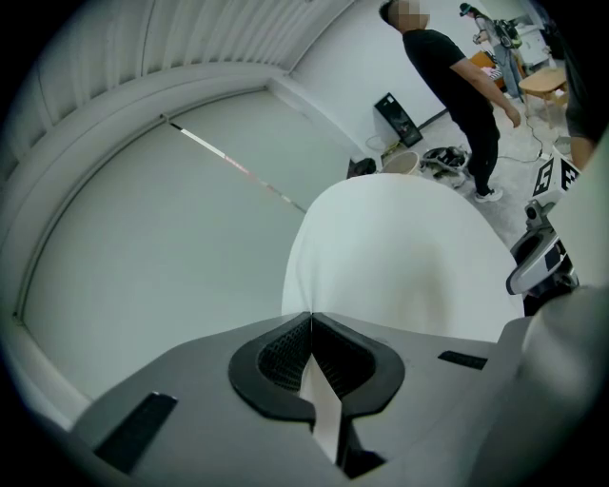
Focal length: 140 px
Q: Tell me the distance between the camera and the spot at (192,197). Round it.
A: approx. 68 centimeters
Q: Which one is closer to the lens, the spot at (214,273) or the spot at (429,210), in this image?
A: the spot at (429,210)
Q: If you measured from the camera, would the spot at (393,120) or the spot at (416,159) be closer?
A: the spot at (416,159)
